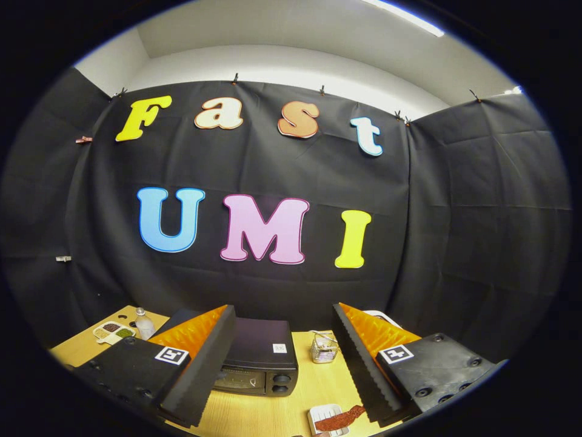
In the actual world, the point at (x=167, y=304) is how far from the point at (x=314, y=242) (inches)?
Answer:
30.0 inches
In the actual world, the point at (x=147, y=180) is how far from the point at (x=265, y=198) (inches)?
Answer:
22.6 inches
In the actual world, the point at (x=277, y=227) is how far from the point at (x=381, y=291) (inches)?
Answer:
26.5 inches
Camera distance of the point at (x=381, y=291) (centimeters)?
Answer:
91.4 centimeters
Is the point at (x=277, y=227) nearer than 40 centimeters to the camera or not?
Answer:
Nope
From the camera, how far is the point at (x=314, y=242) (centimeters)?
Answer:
85.2 centimeters
